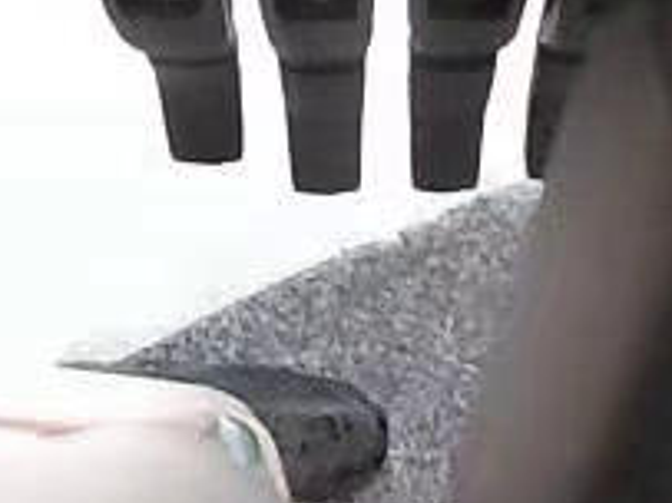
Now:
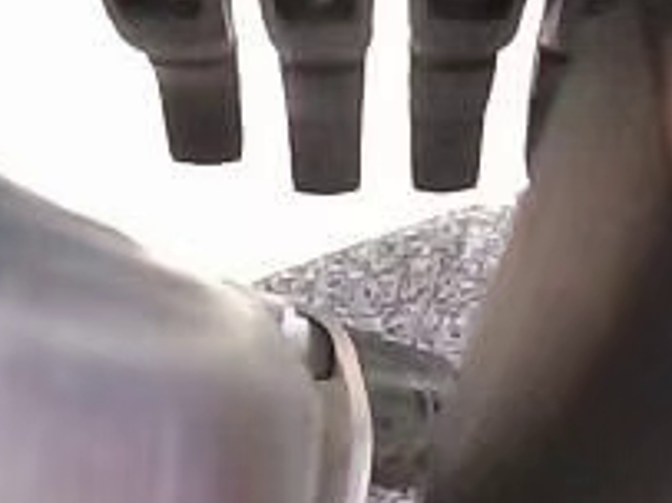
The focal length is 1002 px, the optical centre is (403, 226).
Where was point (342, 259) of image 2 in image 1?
[244, 309]
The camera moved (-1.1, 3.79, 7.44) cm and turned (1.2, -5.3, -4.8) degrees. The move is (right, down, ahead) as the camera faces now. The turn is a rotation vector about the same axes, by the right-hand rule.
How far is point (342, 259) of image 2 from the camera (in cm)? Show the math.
In image 1: (244, 309)
Lens distortion: small
Without the rotation = (244, 309) rotated by (-1.2, 5.3, 4.8) degrees = (330, 320)
Shift in y = 320 - 259 = 61 px
Pixels from centre = 320 - 226 = 94 px
Depth = (focal length · move down - pixels from centre · move ahead) / shift = (1002 · 3.79 - 94 · 7.44) / 61 = (3797.58 - 699.36) / 61 = 3098.22 / 61 = 50.8 cm
